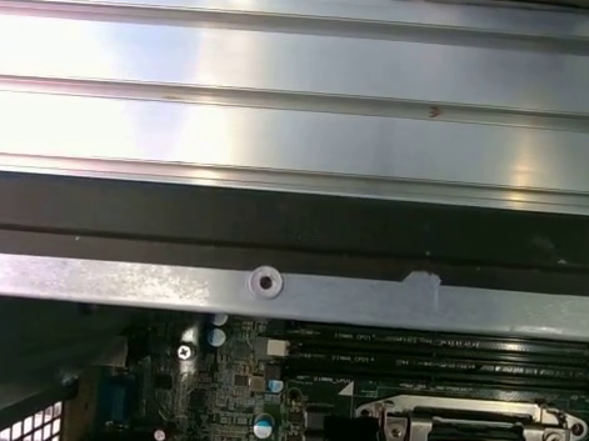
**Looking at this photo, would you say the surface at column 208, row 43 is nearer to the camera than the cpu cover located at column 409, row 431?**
No

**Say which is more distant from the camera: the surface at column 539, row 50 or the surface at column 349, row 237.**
surface at column 539, row 50

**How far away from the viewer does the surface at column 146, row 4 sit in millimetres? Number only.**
261

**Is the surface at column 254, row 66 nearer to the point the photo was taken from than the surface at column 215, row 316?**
No

